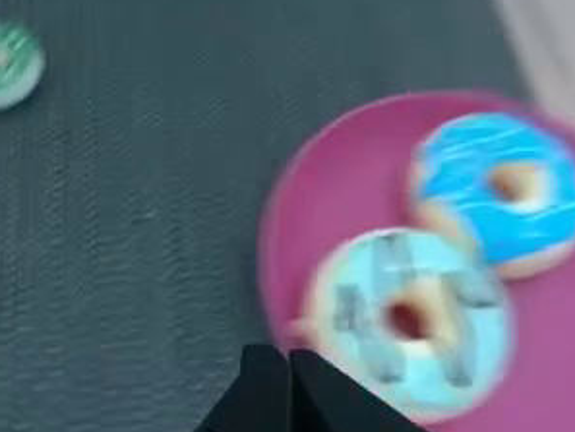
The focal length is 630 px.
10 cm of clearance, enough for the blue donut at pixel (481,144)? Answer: yes
